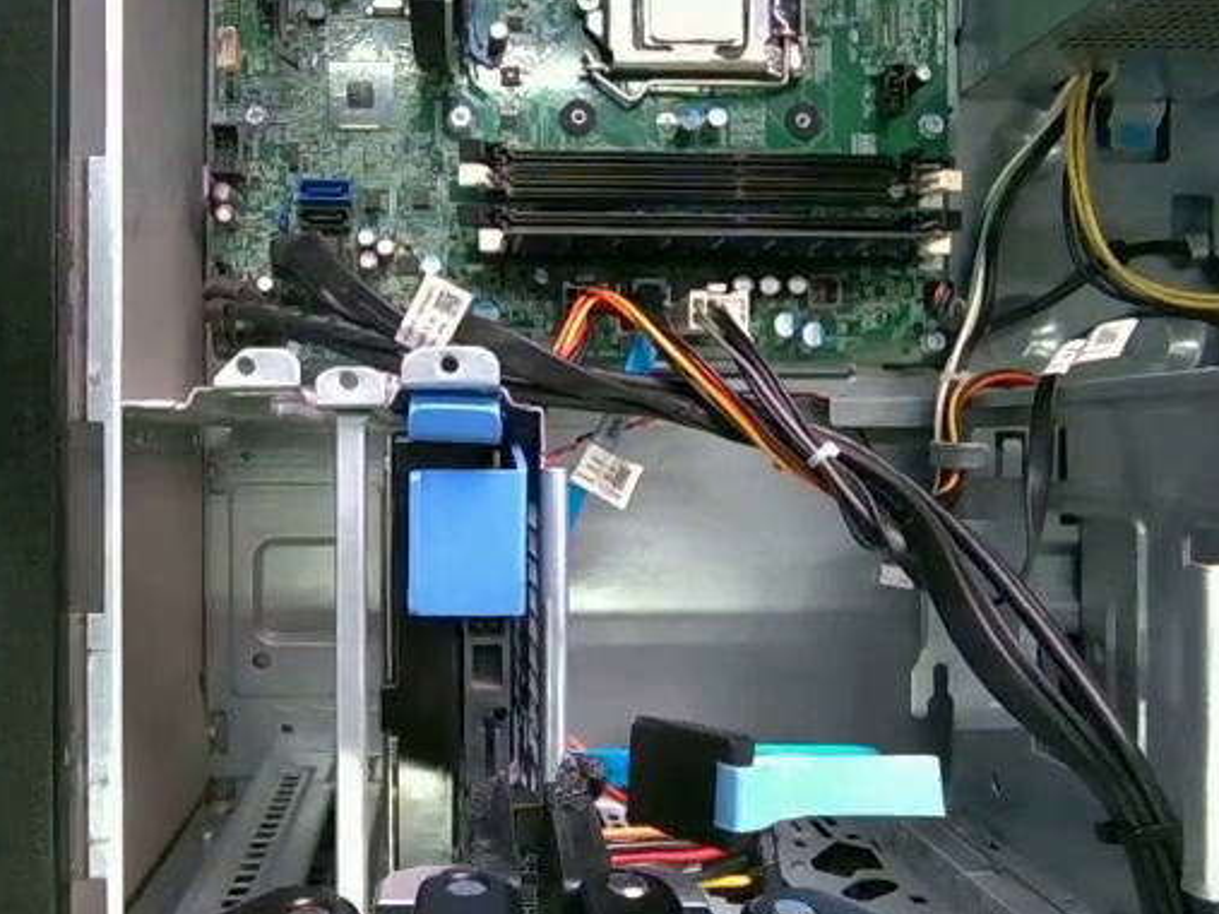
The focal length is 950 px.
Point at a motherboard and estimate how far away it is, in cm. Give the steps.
Location: (532, 80)
Edges: (210, 111), (948, 111)
Span in the image = 948 - 210 = 738 px
True span ≈ 24.4 cm
Depth = focal length * true span / span in the image = 950 * 24.4 / 738 = 31.4 cm
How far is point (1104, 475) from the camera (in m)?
0.241
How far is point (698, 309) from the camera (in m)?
0.288
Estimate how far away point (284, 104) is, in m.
0.307
